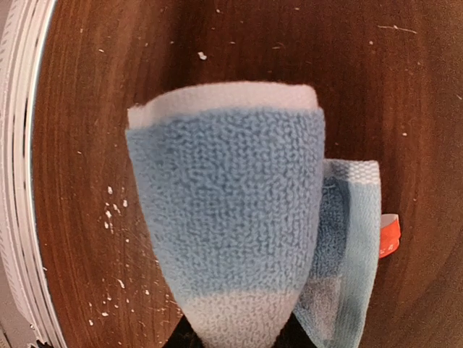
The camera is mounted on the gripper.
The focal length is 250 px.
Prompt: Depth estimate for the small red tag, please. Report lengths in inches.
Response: 3.4

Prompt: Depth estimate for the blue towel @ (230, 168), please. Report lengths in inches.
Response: 2.0

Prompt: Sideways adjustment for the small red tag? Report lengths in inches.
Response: right 2.5

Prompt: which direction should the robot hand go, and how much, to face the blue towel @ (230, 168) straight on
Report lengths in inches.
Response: left 0.1, then up 2.7

